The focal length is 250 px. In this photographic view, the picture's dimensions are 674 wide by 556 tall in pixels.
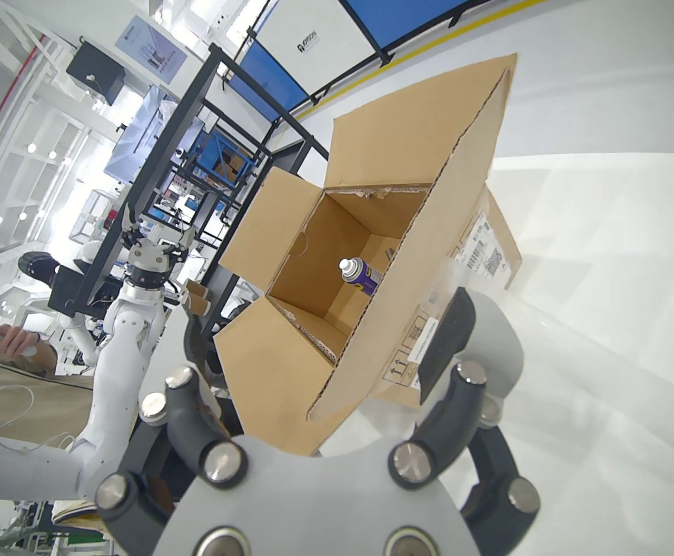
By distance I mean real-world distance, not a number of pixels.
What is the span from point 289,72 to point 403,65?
1.391 m

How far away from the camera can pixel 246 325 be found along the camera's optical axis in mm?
408

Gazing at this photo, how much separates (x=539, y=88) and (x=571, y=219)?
1.344m

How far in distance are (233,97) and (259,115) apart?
0.388 m

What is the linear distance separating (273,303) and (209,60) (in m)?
0.672

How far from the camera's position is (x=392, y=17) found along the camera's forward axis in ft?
6.135

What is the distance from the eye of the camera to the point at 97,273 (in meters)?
0.615

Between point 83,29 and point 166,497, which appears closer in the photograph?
point 166,497

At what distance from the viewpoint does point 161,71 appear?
2.507 meters

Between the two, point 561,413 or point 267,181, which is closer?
point 561,413

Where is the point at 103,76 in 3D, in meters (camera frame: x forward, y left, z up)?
(2.284, 2.283, 1.991)

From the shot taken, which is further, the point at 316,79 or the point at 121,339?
the point at 316,79

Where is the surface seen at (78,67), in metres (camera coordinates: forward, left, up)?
(2.161, 2.471, 2.030)

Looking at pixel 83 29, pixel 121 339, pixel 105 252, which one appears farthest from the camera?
pixel 83 29

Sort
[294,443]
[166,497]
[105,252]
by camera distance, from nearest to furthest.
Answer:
[166,497] < [294,443] < [105,252]

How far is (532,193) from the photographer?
354 mm

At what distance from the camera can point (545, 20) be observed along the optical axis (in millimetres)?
1225

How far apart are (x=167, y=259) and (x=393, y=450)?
55.9cm

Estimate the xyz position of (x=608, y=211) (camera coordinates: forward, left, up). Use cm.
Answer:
(27.9, -32.6, 7.7)

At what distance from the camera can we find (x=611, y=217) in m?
0.275

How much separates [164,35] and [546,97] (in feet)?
11.475

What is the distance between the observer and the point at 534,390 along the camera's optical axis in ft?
0.894

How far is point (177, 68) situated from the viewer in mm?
2572
